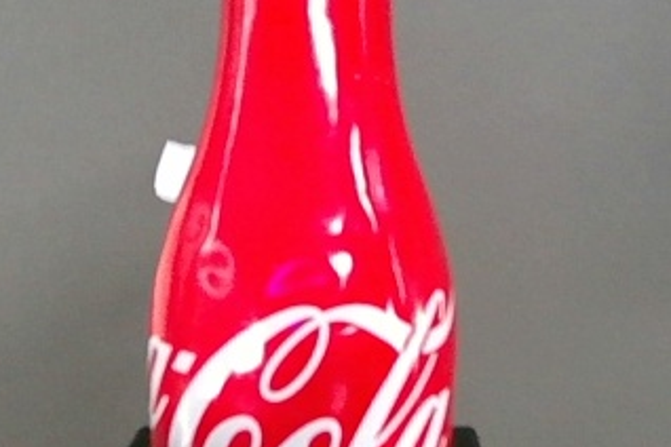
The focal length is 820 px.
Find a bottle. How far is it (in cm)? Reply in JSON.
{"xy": [302, 319], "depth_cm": 11.8}
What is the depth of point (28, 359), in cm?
46.8
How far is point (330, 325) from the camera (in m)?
0.119
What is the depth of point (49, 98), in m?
0.440
